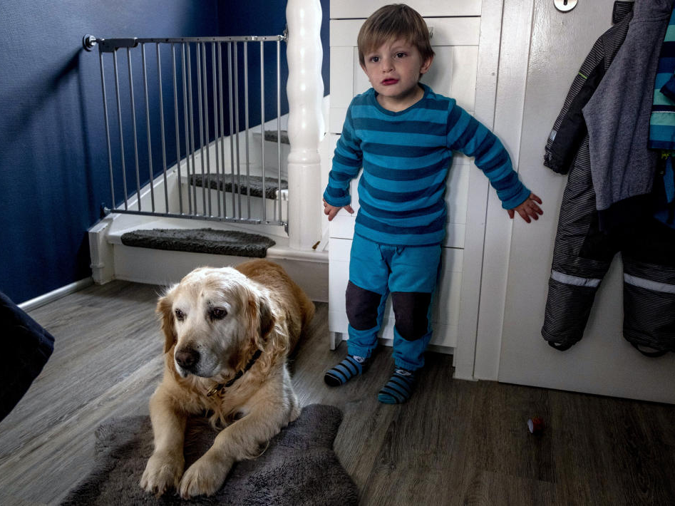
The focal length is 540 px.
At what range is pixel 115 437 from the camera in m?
1.48

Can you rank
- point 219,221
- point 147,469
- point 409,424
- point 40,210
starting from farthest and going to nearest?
1. point 219,221
2. point 40,210
3. point 409,424
4. point 147,469

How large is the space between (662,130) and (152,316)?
2.04 m

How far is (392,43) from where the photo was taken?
1.51 meters

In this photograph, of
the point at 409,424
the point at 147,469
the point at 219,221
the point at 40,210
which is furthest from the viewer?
the point at 219,221

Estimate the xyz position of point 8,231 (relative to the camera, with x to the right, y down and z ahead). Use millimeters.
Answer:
(-1402, -89, 2294)

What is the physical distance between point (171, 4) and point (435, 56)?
7.46ft

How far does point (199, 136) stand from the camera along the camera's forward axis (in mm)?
3697

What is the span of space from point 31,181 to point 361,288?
1618 millimetres

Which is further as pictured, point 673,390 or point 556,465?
point 673,390

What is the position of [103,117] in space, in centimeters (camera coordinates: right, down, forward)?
(-124, -71, 284)

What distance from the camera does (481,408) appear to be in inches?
65.8

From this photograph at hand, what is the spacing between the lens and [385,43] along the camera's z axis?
1.51 m

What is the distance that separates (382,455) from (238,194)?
71.5 inches

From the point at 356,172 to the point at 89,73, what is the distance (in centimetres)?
170

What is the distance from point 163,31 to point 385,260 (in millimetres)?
2356

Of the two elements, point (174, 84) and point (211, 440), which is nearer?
point (211, 440)

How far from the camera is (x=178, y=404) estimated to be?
1.50 meters

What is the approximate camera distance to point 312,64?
8.08 ft

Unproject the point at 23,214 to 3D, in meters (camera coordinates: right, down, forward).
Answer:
(-1.38, -0.17, 2.37)

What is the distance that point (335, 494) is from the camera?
1.27 m

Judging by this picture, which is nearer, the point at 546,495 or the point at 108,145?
the point at 546,495

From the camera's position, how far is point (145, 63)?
9.45ft
